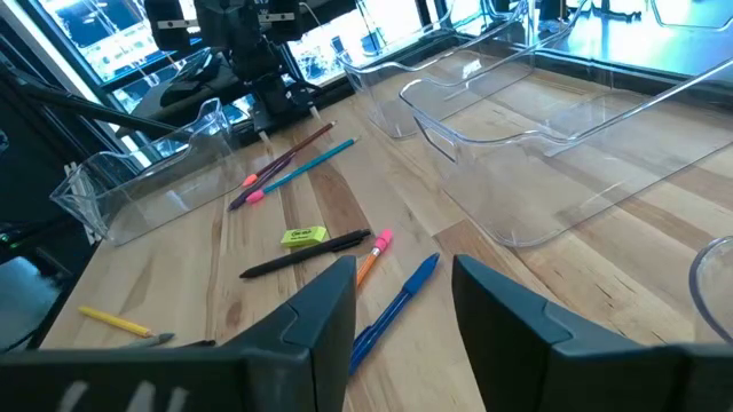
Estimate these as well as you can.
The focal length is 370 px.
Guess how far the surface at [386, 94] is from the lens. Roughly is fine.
0.48 m
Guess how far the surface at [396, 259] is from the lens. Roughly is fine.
0.33 m
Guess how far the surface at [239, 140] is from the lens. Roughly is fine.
0.72 m
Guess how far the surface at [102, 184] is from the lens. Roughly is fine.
0.61 m
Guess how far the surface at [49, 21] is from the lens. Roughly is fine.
2.49 m
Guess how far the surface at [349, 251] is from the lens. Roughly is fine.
0.36 m
